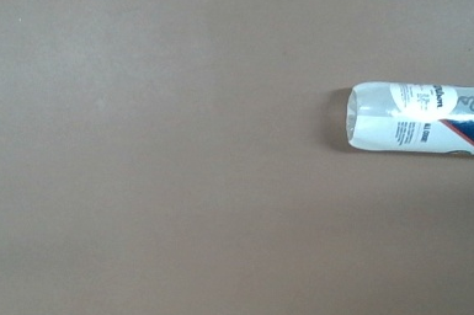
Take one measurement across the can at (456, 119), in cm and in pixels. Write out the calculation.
Physical size: about 7.0 cm
Endpoints: (455, 152), (458, 86)
Size in pixels = sqrt((458 - 455)^2 + (152 - 86)^2) = 66 px
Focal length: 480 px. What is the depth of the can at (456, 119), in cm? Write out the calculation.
Depth = focal length * physical size / size in pixels = 480 * 7.0 / 66 = 50.9 cm
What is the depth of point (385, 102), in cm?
49.5
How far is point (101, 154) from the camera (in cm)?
59.5
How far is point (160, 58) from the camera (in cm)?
56.8
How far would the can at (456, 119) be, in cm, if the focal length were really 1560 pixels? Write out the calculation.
Depth = focal length * physical size / size in pixels = 1560 * 7.0 / 66 = 165.5 cm
